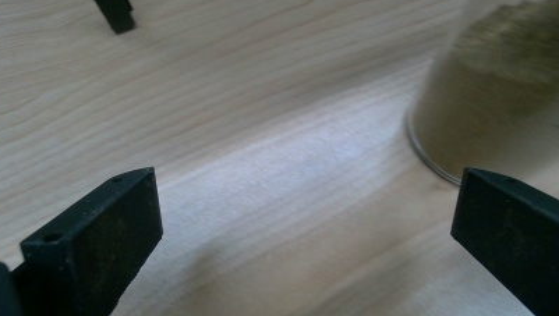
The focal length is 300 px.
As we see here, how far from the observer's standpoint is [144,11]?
22.3cm

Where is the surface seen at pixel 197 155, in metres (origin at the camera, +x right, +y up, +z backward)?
(-0.046, 0.002, -0.168)

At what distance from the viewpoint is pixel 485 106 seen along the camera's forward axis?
0.407ft

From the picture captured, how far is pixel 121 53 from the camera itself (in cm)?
20.3

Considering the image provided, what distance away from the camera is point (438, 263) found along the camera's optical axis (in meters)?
0.148

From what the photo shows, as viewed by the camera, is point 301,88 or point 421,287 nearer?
point 421,287

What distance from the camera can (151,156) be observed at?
0.167 m

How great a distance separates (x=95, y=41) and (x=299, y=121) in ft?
0.504

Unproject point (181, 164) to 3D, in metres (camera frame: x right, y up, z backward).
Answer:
(-0.053, -0.004, -0.165)

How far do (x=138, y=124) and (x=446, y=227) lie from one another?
0.587 ft

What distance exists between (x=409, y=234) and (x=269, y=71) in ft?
0.427

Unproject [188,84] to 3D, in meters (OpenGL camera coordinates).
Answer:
(-0.057, 0.047, -0.191)

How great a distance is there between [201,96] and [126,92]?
0.047m

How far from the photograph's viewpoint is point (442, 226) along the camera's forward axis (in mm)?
157

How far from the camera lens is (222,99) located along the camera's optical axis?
0.613ft

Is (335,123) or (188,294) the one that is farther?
(335,123)

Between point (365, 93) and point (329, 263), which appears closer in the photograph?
point (329, 263)

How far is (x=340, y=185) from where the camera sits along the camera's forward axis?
0.542 ft

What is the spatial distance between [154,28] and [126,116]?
0.255 ft

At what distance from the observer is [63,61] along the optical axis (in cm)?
19.6

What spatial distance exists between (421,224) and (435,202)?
1.6 centimetres
